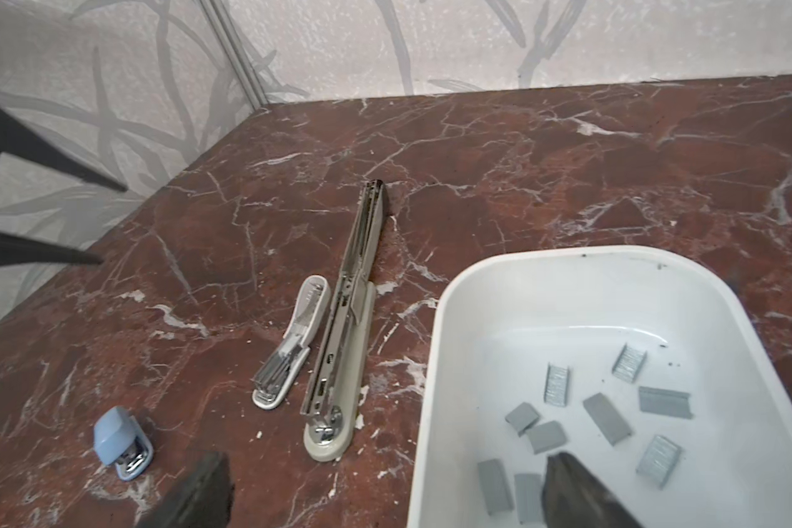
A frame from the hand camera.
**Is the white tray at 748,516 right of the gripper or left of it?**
Right

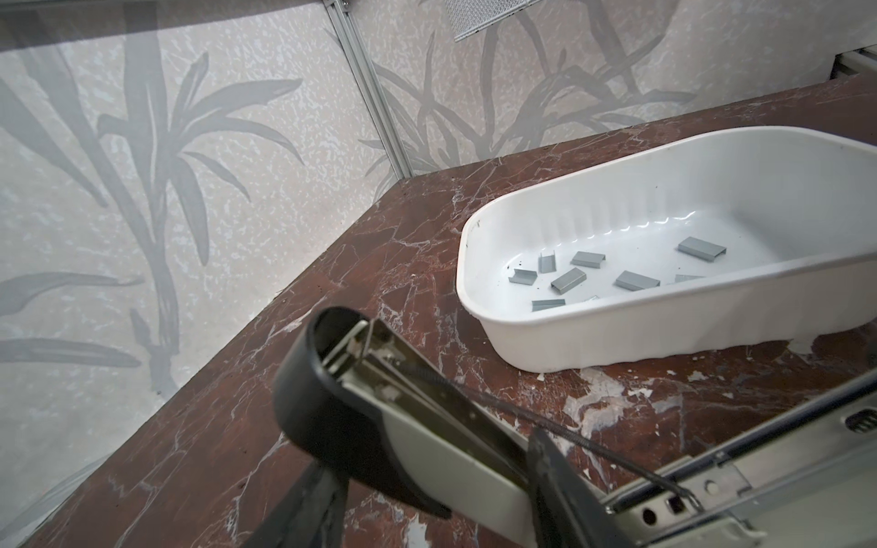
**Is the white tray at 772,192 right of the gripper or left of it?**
Right

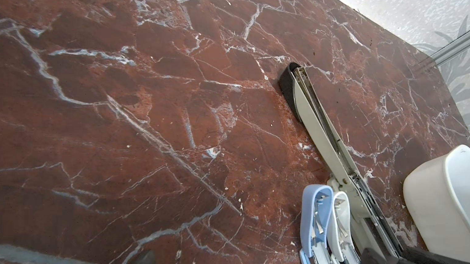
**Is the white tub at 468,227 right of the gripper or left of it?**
Right

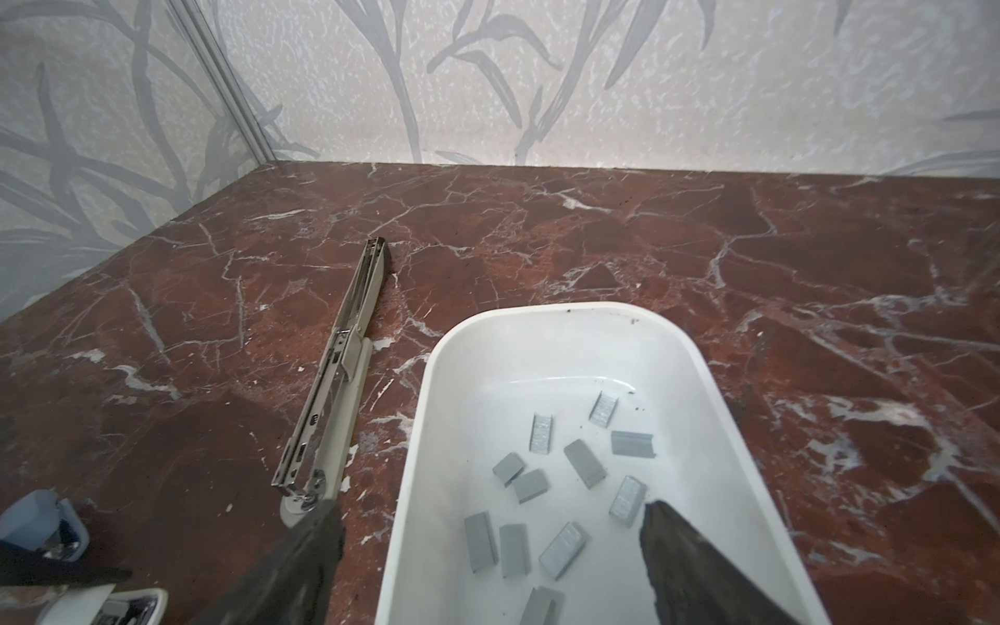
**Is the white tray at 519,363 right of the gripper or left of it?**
Right

